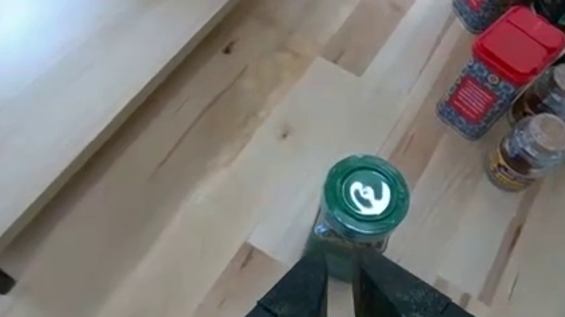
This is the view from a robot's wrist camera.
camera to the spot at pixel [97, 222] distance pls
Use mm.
Approximately 318 mm.
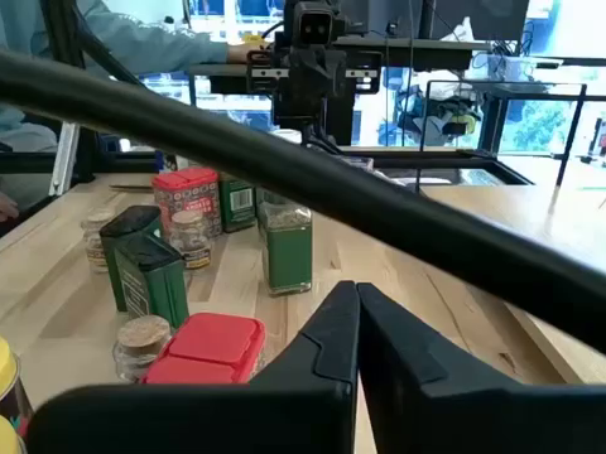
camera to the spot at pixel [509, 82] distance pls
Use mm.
Approximately 2356 mm.
